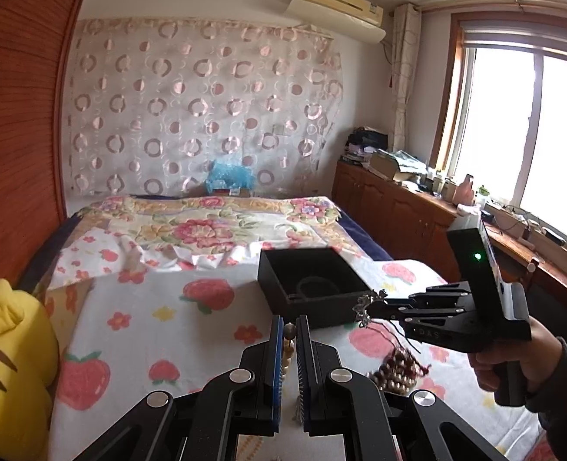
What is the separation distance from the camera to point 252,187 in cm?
219.1

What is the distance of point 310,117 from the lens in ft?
6.966

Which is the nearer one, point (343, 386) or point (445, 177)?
point (343, 386)

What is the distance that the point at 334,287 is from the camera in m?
0.423

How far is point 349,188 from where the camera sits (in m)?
2.284

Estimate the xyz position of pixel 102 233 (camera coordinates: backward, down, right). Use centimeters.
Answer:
(-92.2, -0.8, -74.7)

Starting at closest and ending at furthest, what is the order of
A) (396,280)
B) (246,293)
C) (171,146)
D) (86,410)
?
(86,410), (246,293), (396,280), (171,146)

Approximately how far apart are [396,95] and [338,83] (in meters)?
0.518

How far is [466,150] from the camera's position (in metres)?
1.706

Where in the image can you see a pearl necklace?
(286,357)

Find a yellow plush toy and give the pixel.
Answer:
(8, 379)

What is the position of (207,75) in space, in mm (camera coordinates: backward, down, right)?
(-1742, -1198, -579)

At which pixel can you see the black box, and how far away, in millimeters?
[312, 283], 426 millimeters

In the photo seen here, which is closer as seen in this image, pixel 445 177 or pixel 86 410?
pixel 86 410

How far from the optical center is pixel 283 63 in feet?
6.132

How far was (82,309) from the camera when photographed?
11.46 inches

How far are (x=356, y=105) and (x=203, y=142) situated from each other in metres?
1.387

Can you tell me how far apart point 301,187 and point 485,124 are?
5.554ft

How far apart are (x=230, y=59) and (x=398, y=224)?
5.775ft

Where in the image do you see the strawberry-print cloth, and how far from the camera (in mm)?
[138, 339], 273 mm

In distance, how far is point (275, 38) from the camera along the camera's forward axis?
5.762 feet
